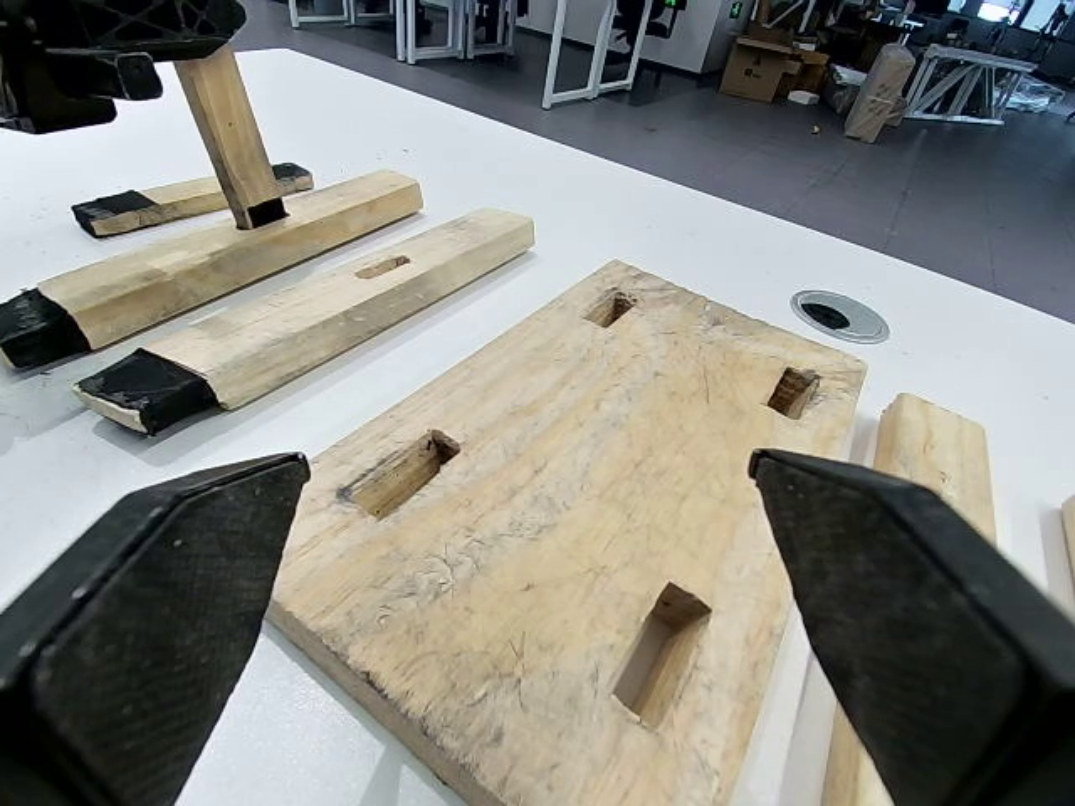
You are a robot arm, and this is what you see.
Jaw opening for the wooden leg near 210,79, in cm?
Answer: 2.4 cm
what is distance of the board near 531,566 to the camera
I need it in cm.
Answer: 13.8 cm
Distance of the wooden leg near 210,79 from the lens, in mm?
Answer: 216 mm
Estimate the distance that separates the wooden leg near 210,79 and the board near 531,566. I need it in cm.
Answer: 24.5 cm
